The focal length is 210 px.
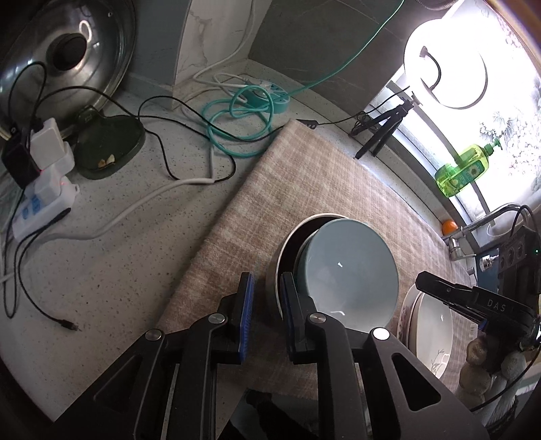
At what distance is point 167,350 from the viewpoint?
62mm

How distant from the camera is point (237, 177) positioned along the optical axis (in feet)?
1.025

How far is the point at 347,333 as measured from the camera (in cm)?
7.1

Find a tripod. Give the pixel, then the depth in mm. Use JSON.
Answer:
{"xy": [385, 125], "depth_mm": 398}

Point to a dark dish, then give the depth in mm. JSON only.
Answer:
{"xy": [108, 146], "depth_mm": 238}

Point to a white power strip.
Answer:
(44,193)

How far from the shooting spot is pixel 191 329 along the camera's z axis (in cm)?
7.1

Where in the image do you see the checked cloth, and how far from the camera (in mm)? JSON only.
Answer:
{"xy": [304, 176], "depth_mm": 320}

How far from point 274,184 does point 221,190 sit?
0.076 meters

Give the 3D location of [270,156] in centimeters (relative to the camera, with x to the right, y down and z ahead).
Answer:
(0.5, -10.1, 30.0)

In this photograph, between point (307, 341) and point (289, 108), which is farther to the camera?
point (289, 108)

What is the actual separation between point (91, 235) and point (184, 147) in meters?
0.197

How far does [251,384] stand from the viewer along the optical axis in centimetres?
17.6

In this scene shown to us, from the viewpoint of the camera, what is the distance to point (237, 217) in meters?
0.247

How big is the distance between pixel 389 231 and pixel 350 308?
0.267 metres

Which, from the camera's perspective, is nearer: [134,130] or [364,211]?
[134,130]

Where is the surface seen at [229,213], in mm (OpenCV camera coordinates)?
(-44, -14, 243)

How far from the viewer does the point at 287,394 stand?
18.2cm

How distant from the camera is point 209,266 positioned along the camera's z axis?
0.211 m

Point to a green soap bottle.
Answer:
(463, 169)

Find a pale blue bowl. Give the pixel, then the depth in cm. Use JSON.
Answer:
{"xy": [352, 271], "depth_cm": 16.3}

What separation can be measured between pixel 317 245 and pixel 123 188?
0.260 m

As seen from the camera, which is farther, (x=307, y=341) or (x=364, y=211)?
(x=364, y=211)
